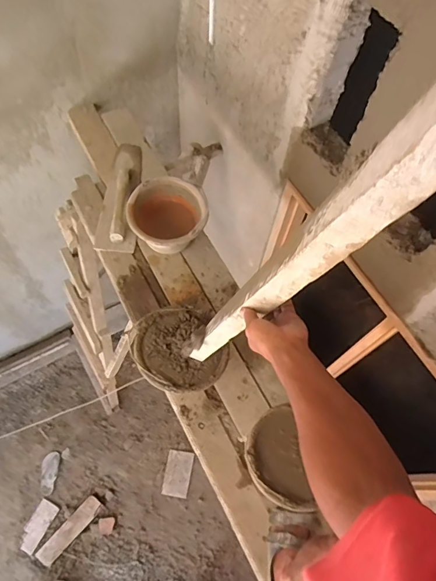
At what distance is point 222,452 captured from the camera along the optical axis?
1202 millimetres

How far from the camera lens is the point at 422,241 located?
109.4cm

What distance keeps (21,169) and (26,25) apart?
0.664 metres

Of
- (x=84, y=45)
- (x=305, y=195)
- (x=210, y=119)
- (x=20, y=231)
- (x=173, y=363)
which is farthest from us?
(x=20, y=231)

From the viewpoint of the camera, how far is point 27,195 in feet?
6.987

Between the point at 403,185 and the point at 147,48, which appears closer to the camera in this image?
the point at 403,185

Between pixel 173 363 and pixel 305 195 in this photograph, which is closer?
pixel 173 363

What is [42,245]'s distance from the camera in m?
2.497

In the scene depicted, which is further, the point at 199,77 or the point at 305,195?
the point at 199,77

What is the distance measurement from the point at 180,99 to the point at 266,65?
78.9 centimetres

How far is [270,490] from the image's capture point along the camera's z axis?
3.353 ft

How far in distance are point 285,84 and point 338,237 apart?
1.043 metres

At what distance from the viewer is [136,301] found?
139.6 cm

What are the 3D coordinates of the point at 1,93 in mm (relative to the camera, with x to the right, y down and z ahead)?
(-851, -775, 1653)

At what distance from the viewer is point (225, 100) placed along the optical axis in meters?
1.659

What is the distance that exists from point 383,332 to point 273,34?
99.6cm

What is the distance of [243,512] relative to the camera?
1.132 meters

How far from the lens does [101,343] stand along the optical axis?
225.1 cm

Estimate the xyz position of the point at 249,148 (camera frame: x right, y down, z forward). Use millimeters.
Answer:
(120, -549, 1622)

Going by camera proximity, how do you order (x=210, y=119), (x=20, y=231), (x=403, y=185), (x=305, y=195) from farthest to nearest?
(x=20, y=231)
(x=210, y=119)
(x=305, y=195)
(x=403, y=185)

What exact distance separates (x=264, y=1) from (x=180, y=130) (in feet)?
3.496

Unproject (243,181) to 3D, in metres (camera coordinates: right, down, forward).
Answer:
(0.110, -0.464, 1.788)

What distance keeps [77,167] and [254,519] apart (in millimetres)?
1758
